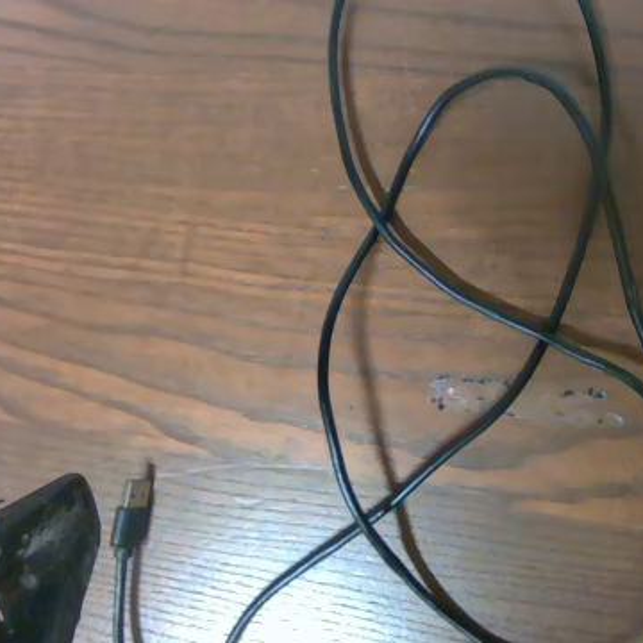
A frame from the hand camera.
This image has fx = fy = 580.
[INFO] fingertip plane to the small plug seen at (133, 511): 13.6 cm.
[INFO] the small plug seen at (133, 511) horizontal offset from tool tip: 11.4 cm left.
